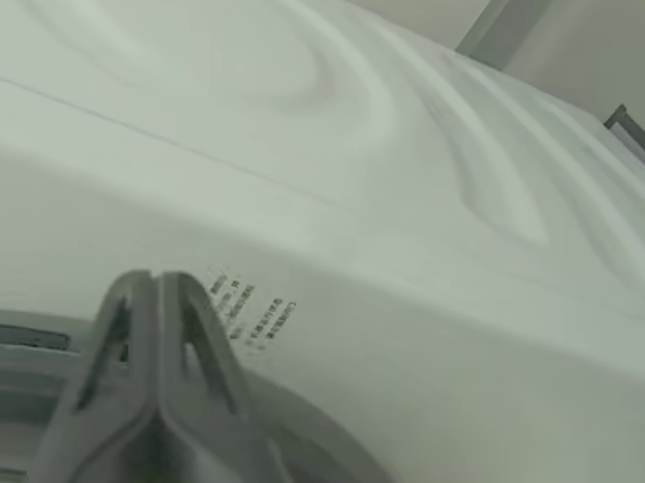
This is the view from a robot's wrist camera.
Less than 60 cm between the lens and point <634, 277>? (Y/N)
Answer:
Y
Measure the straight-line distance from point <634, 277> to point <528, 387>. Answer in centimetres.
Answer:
Around 14 cm, point to point.
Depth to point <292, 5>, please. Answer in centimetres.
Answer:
Approximately 57 cm.
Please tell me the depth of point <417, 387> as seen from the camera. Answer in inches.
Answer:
Its depth is about 13 in.
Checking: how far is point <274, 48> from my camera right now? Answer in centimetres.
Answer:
Roughly 46 cm from the viewpoint.
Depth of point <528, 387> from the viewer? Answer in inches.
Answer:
About 14 in.
